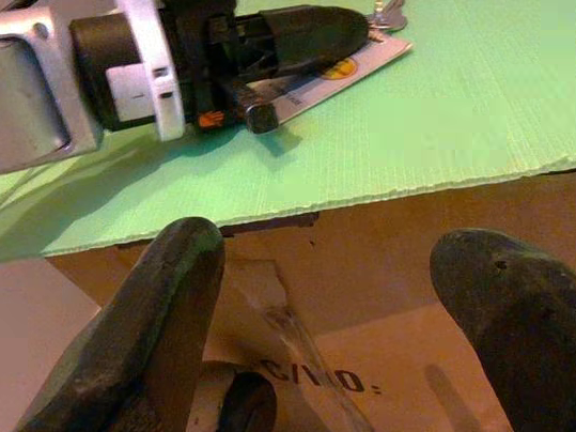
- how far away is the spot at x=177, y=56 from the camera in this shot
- 0.191 metres
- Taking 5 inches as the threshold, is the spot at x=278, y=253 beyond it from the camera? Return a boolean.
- true
